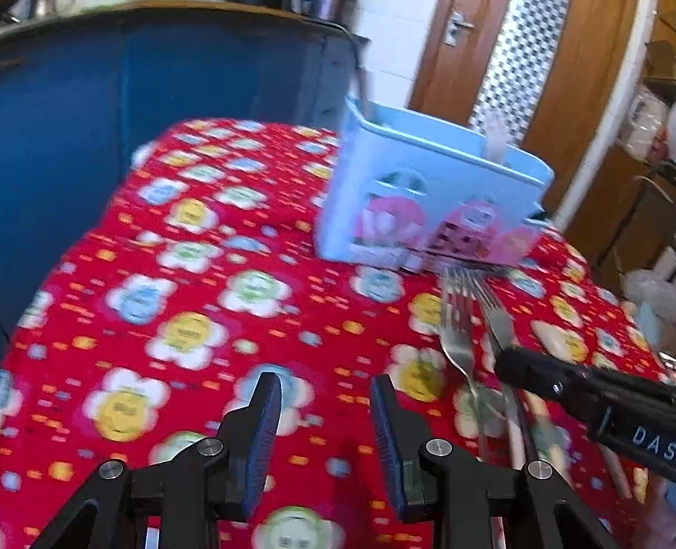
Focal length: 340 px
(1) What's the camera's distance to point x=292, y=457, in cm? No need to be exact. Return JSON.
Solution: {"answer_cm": 14}
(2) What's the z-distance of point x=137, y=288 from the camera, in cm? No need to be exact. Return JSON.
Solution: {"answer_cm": 19}
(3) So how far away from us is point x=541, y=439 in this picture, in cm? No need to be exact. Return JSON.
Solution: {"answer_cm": 16}
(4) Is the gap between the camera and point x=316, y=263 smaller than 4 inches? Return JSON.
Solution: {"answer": false}
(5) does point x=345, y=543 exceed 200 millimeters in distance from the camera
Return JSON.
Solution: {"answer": false}
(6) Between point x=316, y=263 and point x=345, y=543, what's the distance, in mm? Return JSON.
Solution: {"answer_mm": 183}
